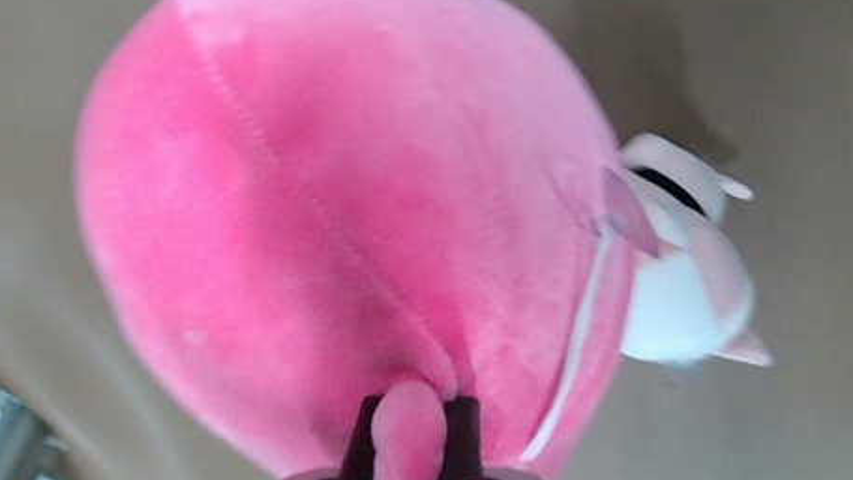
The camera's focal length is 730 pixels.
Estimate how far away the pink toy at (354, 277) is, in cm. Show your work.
Actual size: about 12.2 cm
Edge pixels: (200, 419), (576, 74)
Size in pixels = sqrt((576 - 200)^2 + (419 - 74)^2) = 510 px
Distance = focal length * actual size / size in pixels = 730 * 12.2 / 510 = 17.5 cm
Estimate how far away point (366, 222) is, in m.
0.170
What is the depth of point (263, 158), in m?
0.175
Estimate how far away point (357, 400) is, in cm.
15.9
